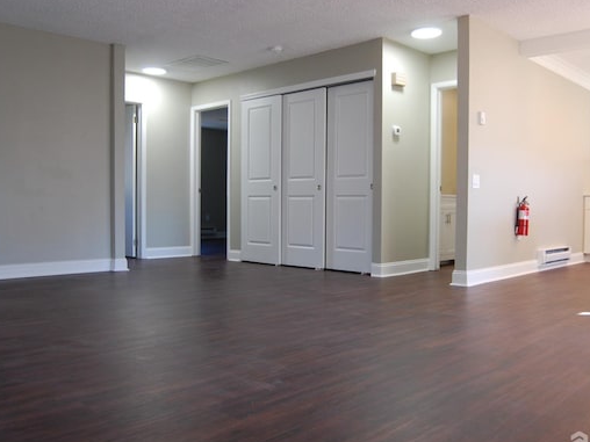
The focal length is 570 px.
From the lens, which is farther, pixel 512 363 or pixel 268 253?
pixel 268 253

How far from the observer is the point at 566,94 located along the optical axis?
685 centimetres

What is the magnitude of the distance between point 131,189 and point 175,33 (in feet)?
8.66

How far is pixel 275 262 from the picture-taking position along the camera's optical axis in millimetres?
6913

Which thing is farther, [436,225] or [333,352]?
[436,225]

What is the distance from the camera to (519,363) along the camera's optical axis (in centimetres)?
253

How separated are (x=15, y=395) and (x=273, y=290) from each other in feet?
8.97

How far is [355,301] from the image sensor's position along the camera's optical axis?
167 inches

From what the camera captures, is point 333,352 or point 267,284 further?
point 267,284

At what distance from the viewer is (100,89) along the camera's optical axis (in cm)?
623

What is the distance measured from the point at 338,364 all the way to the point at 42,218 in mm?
4343

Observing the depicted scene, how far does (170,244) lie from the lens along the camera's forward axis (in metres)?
7.94

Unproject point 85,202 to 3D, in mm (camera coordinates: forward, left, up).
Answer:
(6136, 2223, 197)

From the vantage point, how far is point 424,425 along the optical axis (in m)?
1.81

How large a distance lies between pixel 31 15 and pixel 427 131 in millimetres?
4148

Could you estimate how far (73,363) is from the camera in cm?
258

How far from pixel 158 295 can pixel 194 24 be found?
2631 millimetres

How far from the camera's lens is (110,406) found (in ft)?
6.62

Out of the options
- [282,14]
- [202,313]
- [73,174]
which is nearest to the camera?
[202,313]

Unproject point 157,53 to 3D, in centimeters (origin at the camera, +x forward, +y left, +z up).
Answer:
(656, 157, 191)

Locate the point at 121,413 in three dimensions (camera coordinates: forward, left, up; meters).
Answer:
(1.95, 0.59, -0.65)

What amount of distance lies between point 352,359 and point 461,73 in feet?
11.1

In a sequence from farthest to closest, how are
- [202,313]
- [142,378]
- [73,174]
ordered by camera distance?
1. [73,174]
2. [202,313]
3. [142,378]
